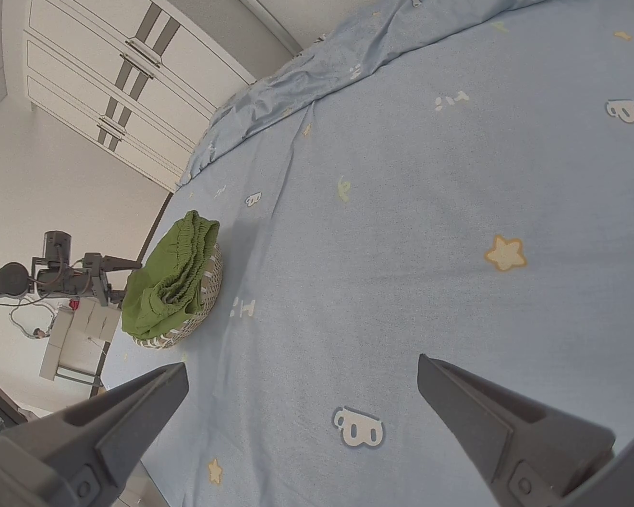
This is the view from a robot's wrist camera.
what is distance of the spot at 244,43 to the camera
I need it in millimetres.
1006 mm, roughly.
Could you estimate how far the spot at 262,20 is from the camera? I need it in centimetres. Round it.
Somewhere near 111 cm.
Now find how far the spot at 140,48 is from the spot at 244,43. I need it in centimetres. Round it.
I'd say 56 cm.
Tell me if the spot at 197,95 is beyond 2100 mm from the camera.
No.
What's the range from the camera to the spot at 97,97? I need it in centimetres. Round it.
About 113 cm from the camera.
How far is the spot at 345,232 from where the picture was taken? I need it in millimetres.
Maybe 316 mm.
